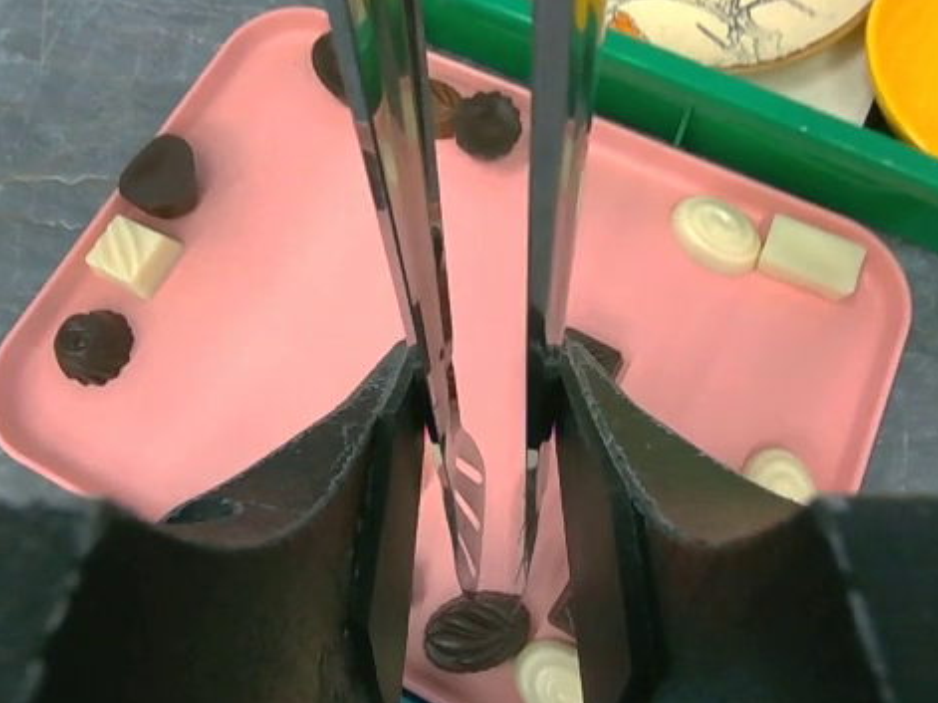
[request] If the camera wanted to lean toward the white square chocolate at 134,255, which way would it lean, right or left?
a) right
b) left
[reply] b
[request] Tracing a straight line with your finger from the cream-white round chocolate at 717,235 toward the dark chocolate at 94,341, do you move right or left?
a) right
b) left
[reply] b
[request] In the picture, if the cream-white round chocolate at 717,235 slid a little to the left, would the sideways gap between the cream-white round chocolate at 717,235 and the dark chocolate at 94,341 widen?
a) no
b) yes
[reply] a
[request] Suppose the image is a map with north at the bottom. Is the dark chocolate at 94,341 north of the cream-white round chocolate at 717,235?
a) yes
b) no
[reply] a
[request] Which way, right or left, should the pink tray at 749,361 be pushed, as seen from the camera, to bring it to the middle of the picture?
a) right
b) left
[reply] b
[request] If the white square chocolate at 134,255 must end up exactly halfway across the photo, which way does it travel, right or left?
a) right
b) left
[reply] a
